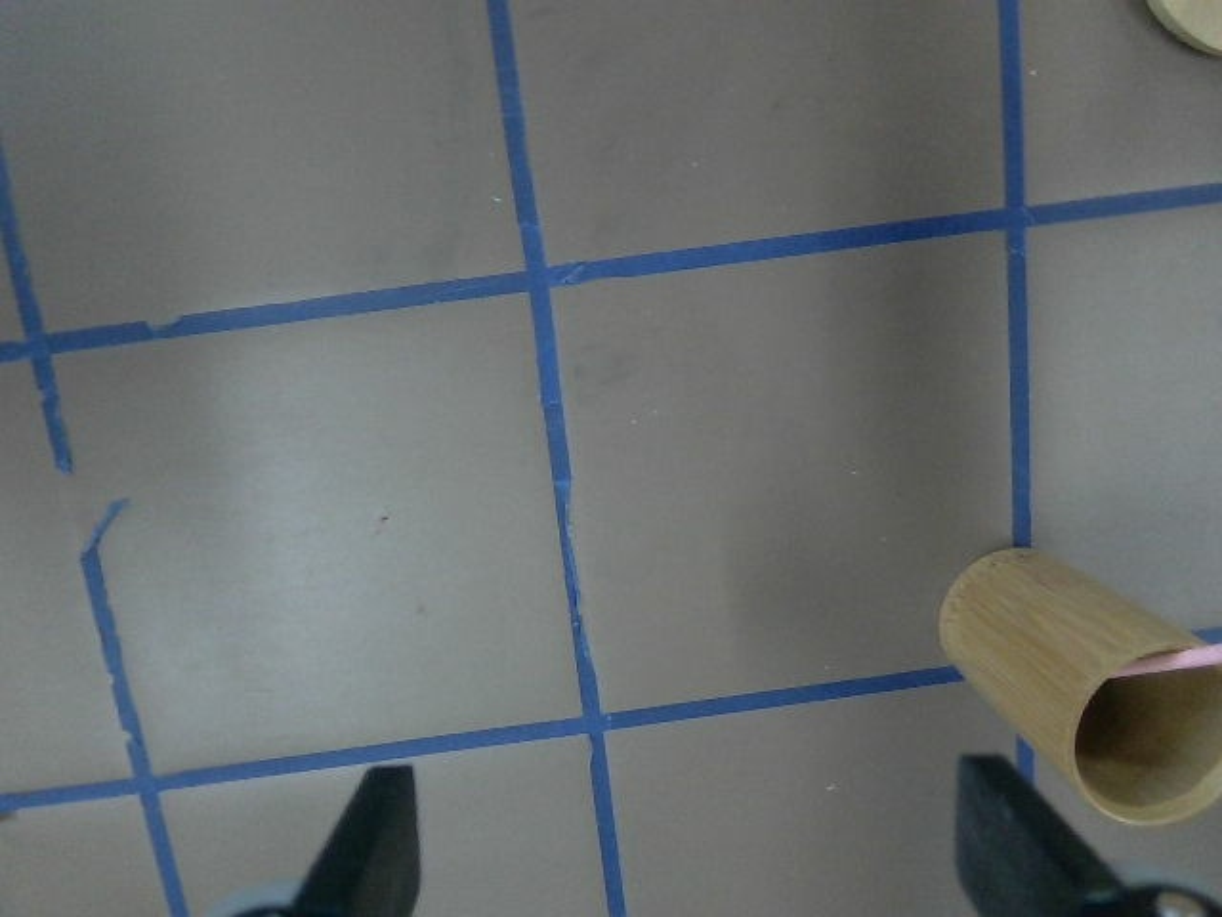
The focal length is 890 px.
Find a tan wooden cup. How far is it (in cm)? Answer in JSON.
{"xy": [1037, 635], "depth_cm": 39.7}
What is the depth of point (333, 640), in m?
0.47
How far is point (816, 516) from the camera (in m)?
0.47
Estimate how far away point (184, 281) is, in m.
0.43
